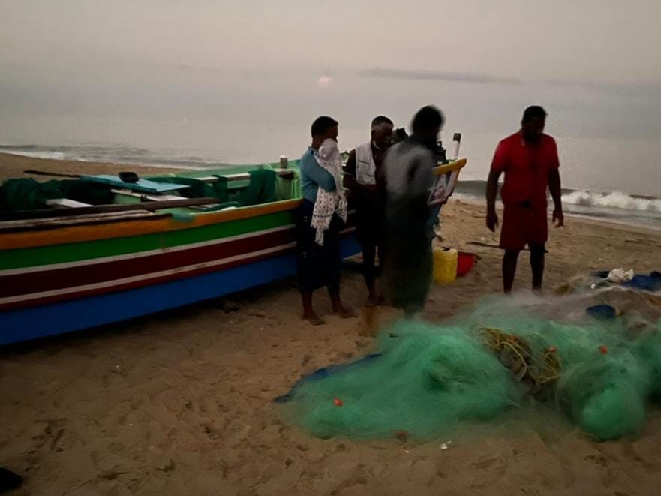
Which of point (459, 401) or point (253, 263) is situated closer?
point (459, 401)

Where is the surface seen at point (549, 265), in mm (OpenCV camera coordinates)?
(2927, 230, 7581)

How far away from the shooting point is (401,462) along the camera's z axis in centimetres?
299

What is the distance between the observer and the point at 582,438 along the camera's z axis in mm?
3195

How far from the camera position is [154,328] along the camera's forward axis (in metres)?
4.84

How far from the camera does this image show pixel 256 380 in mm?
3974

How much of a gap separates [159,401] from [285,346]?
47.2 inches

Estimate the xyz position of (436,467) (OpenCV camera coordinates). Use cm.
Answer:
(55, 114, 295)

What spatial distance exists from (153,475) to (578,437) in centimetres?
233

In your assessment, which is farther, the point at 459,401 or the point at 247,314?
the point at 247,314

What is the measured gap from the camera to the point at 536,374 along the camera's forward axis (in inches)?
135

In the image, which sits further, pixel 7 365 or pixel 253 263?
pixel 253 263

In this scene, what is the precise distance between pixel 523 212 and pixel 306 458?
10.1 feet

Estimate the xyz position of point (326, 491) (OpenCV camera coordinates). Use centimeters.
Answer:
(-2, 119, 279)

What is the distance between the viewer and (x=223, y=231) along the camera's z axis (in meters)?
4.94

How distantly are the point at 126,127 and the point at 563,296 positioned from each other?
59062mm

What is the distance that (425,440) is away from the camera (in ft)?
10.4

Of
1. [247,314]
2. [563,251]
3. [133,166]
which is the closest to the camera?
[247,314]

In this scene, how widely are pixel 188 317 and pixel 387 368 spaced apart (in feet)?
7.45

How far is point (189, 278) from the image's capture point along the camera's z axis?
4.81m

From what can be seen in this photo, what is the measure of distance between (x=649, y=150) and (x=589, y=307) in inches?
1571

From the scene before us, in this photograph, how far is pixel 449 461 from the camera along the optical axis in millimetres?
3014

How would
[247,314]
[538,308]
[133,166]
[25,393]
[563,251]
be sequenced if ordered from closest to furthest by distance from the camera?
[25,393] → [538,308] → [247,314] → [563,251] → [133,166]
